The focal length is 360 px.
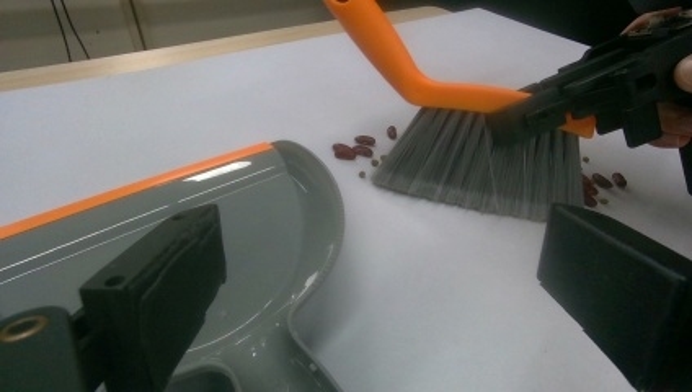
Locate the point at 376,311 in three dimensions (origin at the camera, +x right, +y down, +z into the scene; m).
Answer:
(0.015, 0.058, 0.179)

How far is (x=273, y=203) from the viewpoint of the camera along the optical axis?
225mm

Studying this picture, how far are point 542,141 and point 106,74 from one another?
0.415 meters

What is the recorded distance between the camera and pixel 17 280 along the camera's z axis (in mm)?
170

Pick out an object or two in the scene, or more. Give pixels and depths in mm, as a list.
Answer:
- beans (356,149): 277 mm

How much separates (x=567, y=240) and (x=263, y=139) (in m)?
0.235

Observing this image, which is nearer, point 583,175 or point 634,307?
point 634,307

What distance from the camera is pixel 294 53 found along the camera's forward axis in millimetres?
408

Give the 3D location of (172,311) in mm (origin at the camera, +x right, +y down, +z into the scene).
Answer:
(-33, 22, 67)

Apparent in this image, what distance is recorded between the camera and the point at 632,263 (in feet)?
0.215

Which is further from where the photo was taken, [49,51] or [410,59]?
[49,51]

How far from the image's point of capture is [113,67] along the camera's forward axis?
38.3 centimetres

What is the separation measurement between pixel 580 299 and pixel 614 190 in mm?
251

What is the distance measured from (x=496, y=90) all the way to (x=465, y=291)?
0.120 m

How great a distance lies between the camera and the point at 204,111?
30.1 centimetres

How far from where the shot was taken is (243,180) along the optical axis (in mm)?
235

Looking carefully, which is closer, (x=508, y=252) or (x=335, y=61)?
(x=508, y=252)

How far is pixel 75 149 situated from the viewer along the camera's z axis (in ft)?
0.821
